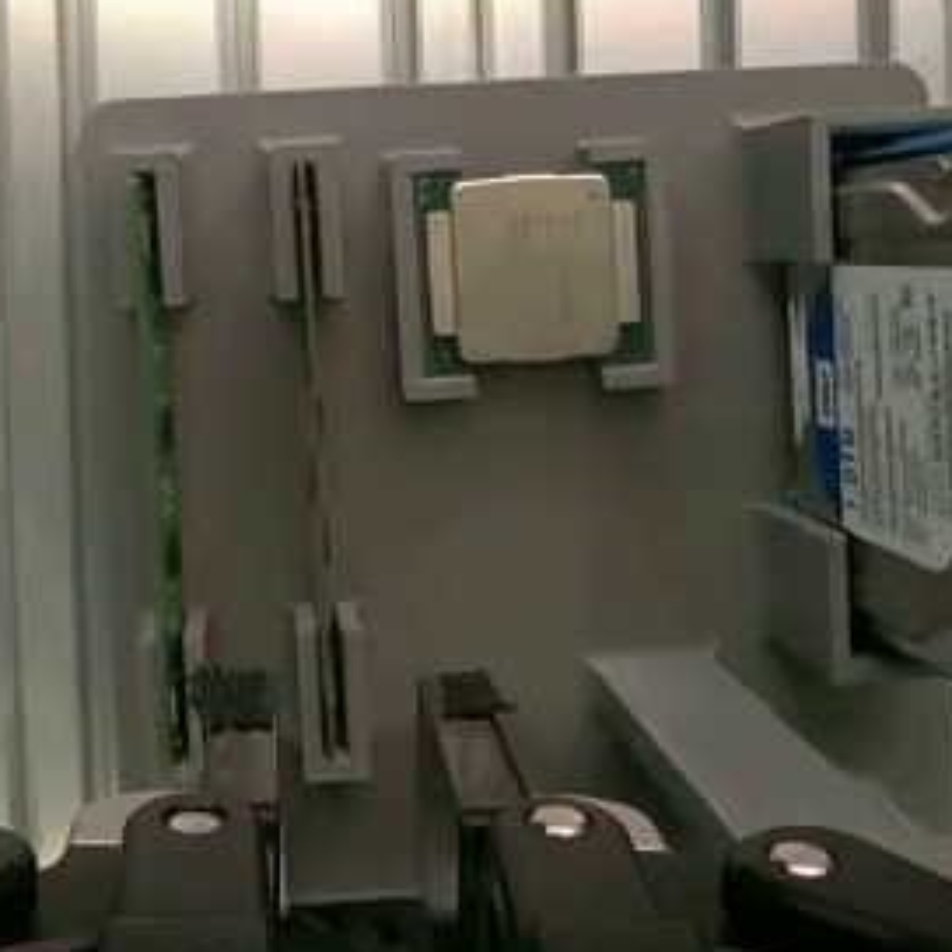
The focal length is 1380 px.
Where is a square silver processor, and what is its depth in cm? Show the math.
Position in the image: (530, 239)
Opposite edges: (530, 175), (542, 360)
Span in the image = √((542 - 530)² + (360 - 175)²) = 185 px
Real span ≈ 4.3 cm
Depth = focal length · real span / span in the image = 1380 · 4.3 / 185 = 32.1 cm
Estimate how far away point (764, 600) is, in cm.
33.9
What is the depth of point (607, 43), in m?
0.342
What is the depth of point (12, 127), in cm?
33.8
